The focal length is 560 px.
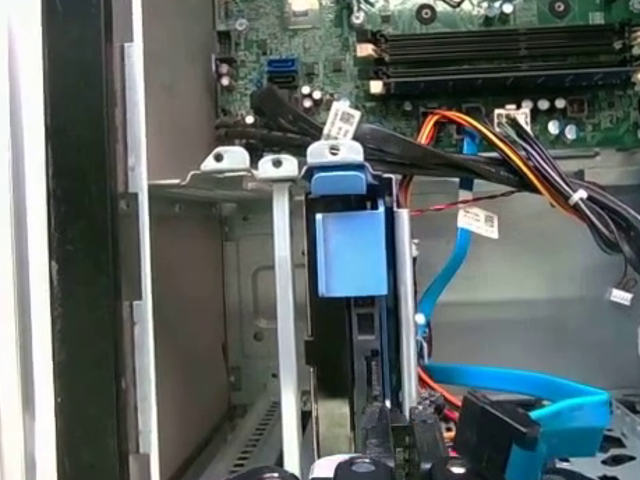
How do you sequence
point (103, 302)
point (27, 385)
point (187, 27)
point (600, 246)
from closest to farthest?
point (103, 302), point (600, 246), point (187, 27), point (27, 385)

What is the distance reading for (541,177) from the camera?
0.800 feet

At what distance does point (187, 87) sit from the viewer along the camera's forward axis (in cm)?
26.3

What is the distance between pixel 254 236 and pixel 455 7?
17.4 cm

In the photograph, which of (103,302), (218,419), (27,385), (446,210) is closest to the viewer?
(103,302)

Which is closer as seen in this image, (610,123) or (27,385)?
(610,123)

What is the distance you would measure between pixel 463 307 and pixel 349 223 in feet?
0.575

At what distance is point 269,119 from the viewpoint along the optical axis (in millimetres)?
271

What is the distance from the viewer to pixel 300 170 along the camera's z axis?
0.173m

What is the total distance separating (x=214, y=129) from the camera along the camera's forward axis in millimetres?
301

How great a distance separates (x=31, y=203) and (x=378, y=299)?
264 mm

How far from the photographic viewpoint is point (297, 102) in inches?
12.09

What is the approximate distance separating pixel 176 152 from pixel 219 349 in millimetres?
119

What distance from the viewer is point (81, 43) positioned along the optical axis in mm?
159

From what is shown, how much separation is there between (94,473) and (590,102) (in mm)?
287

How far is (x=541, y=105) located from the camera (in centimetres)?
28.5

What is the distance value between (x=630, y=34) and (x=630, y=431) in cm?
20.9

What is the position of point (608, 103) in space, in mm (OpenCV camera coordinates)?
(161, -76, 292)

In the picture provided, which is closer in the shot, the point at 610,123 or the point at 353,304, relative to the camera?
the point at 353,304

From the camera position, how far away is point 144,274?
167mm

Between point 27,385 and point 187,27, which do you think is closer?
point 187,27

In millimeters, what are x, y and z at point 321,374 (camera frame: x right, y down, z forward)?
(1, 42, 177)

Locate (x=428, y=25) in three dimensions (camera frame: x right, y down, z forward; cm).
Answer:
(6.1, -12.0, 30.1)
